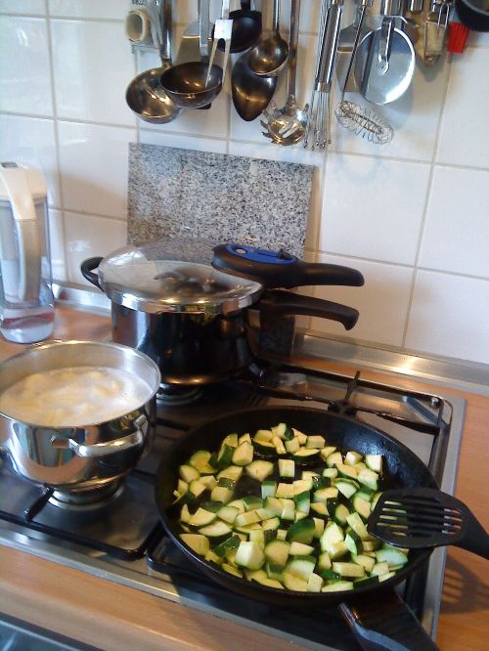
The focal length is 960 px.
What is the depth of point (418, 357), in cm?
142.4
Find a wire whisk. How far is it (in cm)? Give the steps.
Pixel: (364, 122)
Edges: (336, 107), (391, 139)
Size in the image = √((391 - 336)² + (139 - 107)²) = 64 px
Actual size ≈ 8.7 cm
Depth = focal length · actual size / size in the image = 960 · 8.7 / 64 = 130.5 cm
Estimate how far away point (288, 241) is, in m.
1.416
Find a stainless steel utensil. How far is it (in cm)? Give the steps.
Pixel: (193, 84)
Edges: (161, 85), (221, 82)
Size in the image = √((221 - 161)² + (85 - 82)²) = 60 px
Actual size ≈ 8.4 cm
Depth = focal length · actual size / size in the image = 960 · 8.4 / 60 = 134.4 cm
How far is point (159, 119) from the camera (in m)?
1.391
